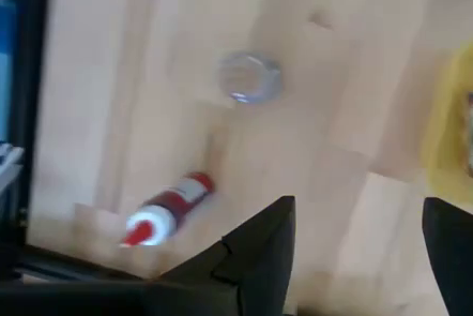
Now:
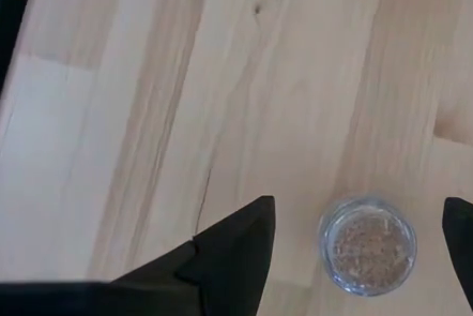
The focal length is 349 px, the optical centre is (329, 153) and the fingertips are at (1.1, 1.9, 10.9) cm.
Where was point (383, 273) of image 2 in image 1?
[246, 87]
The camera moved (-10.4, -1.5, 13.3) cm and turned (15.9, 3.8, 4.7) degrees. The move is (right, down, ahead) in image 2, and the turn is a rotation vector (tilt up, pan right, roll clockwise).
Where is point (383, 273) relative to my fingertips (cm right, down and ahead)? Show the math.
In image 1: (246, 87)
Lens distortion: small
Without the rotation = (246, 87) rotated by (-15.9, -3.8, -4.7) degrees = (221, 192)
Parallax in x = 221 - 383 = -162 px
Pixels from centre = 221 - 329 = -108 px
Depth = (focal length × move right - pixels from centre × move ahead) / parallax = (349 × (-10.4) - (-108) × 13.3) / (-162) = (-3629.6 - (-1436.4)) / (-162) = -2193.2 / (-162) = 13.5 cm
Right of the camera = (x - centre x) × depth / focal length = (383 - 329) × 13.5 / 349 = 2.1 cm
Down from the camera = (y - centre y) × depth / focal length = (273 - 153) × 13.5 / 349 = 4.6 cm
Offset = (right, down, depth) - fingertips = (2.1, 4.6, 13.5) - (1.1, 1.9, 10.9) = (1.0, 2.7, 2.6) cm
If I closed now, would that point be between the fingertips? no
